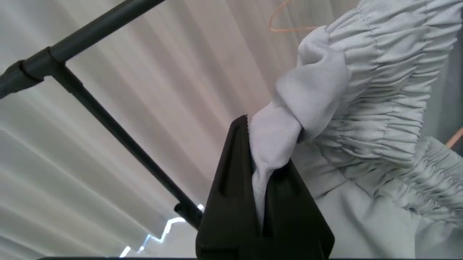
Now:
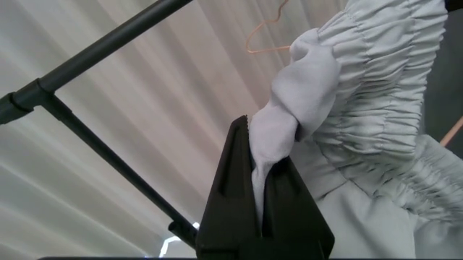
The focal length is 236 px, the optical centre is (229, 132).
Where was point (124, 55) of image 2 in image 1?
[136, 29]
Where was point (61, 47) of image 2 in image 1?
[70, 15]
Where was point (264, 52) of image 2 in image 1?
[281, 35]
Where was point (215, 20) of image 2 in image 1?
out of view
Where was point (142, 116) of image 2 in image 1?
[151, 95]
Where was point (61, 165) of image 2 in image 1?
[69, 138]
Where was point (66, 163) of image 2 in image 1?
[74, 137]
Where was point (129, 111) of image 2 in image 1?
[139, 89]
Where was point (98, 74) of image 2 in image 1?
[108, 48]
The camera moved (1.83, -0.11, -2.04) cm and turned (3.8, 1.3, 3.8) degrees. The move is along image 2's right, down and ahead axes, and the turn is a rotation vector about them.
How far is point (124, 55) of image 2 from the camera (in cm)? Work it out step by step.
In image 1: (136, 29)
Lens distortion: small
Without the rotation = (136, 29) rotated by (-3.8, -1.3, -3.8) degrees = (126, 53)
Shift in x = 126 - 124 = 2 px, too small to triangulate
Depth ≈ 91.0 cm
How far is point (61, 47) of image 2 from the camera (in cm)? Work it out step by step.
In image 1: (70, 15)
Lens distortion: small
Without the rotation = (70, 15) rotated by (-3.8, -1.3, -3.8) degrees = (60, 43)
Shift in y = 43 - 47 = -4 px, too small to triangulate
Depth ≈ 83.0 cm
